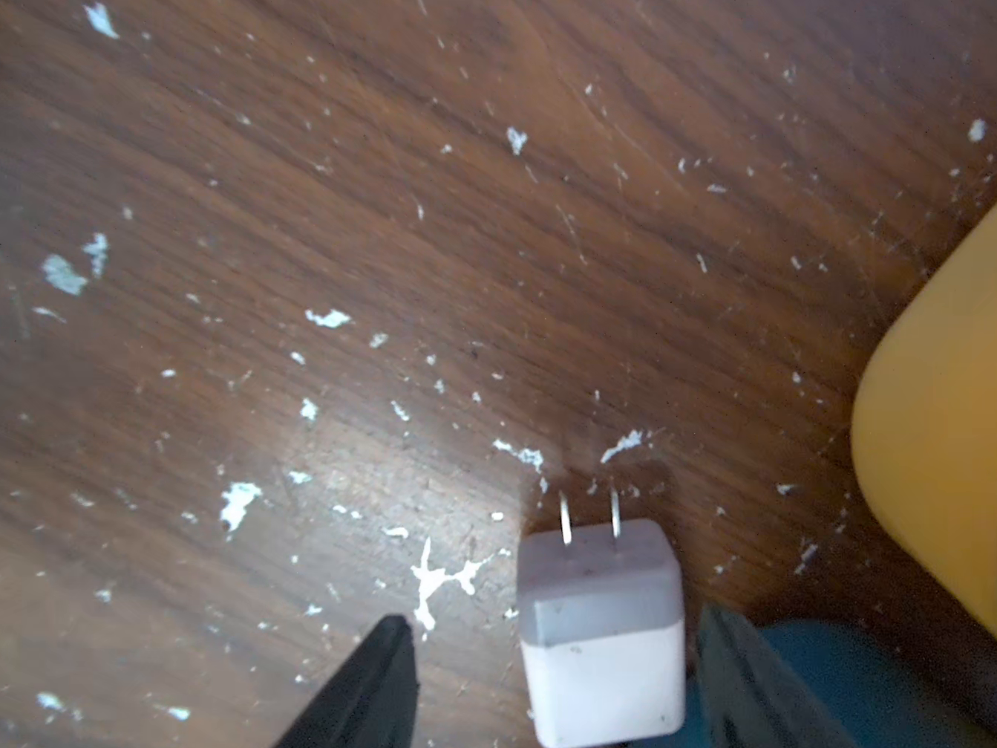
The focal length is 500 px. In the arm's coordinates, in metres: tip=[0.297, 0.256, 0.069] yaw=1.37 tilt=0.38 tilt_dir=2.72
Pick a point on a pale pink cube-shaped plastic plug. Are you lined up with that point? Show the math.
Pale pink cube-shaped plastic plug: pixel (603, 652)
Where the gripper would land: (528, 526)
Error right in the image ≈ 0.016 m
Error up in the image ≈ -0.020 m
Image right, in the arm's axes = (cos(yaw), sin(yaw)) = (cos(1.37), sin(1.37)) = (0.199, 0.980)
Image up, in the arm's axes = (-sin(yaw), cos(yaw)) = (-0.980, 0.199)
Move = error right × image right + error up × image up = 0.016 × (0.199, 0.980) + (-0.020) × (-0.980, 0.199) = (0.023, 0.012) m
New position = tip + move = (0.297, 0.256) + (0.023, 0.012) = (0.320, 0.268) m
Length of the move = √(0.023² + 0.012²) = 0.026 m
Lined up (within 0.02 m)? 0.026 ≥ 0.02, so no
